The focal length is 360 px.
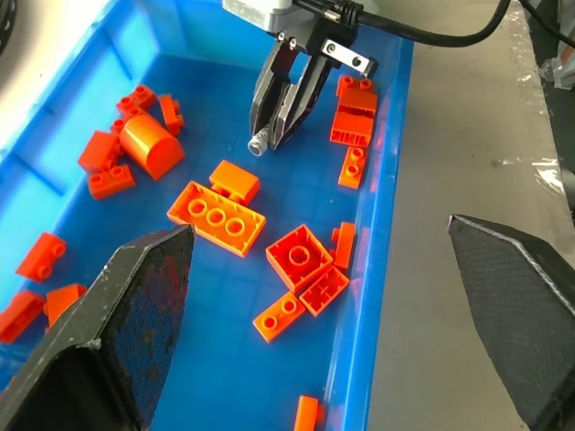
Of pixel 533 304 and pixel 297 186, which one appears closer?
pixel 533 304

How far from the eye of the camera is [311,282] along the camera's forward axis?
21.4 cm

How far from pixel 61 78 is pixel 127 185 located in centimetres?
8.0

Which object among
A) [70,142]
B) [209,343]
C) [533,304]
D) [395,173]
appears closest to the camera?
[533,304]

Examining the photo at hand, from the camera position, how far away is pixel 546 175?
255 mm

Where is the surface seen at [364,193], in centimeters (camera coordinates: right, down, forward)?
(5.2, -1.5, 24.2)

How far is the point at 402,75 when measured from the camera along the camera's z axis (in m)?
0.200

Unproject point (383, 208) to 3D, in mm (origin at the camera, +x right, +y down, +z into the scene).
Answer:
(44, -3, 165)

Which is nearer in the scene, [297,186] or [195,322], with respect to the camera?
[195,322]

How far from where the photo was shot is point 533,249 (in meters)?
0.070

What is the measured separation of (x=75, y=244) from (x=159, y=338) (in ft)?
0.671

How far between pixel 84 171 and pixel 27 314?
0.346 feet

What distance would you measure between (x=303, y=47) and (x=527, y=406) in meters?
0.209

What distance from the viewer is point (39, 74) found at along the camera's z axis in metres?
0.324

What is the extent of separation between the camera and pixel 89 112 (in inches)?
10.40

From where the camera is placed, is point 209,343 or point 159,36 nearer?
point 209,343

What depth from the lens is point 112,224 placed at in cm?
25.0

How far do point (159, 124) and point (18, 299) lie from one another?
143 millimetres

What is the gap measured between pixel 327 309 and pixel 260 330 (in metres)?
0.042

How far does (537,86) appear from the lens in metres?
0.295

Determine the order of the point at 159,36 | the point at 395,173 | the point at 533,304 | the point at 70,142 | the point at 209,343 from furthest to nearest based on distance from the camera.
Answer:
the point at 159,36 → the point at 70,142 → the point at 209,343 → the point at 395,173 → the point at 533,304

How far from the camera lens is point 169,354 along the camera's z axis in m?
0.081

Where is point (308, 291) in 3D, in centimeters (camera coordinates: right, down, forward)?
(1.2, 4.4, 20.9)
